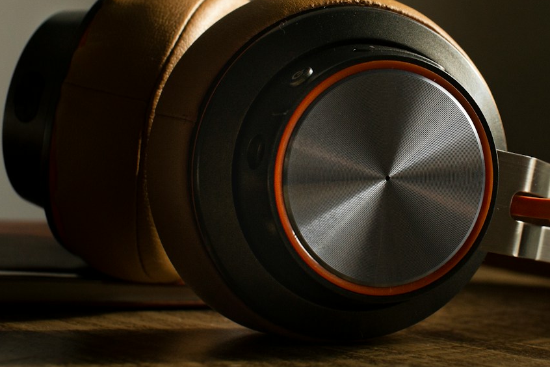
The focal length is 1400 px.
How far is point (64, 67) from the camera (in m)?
0.384
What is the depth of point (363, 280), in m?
0.328
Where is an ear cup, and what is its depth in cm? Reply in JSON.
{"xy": [184, 134], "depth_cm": 33.1}
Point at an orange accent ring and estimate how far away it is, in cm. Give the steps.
Pixel: (281, 168)
Edge pixels: (377, 295), (385, 60)
Size in pixels = sqrt((385 - 377)**2 + (295 - 60)**2) = 235 px
True size ~ 5.5 cm
Distance = focal length * true size / size in pixels = 1400 * 5.5 / 235 = 32.8 cm
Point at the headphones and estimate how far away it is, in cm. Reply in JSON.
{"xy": [315, 163], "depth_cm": 32.4}
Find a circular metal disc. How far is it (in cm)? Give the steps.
Pixel: (385, 177)
Edge pixels: (368, 285), (400, 71)
Size in pixels = sqrt((400 - 368)**2 + (285 - 71)**2) = 216 px
True size ~ 5.1 cm
Distance = focal length * true size / size in pixels = 1400 * 5.1 / 216 = 33.1 cm
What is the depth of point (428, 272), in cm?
33.3
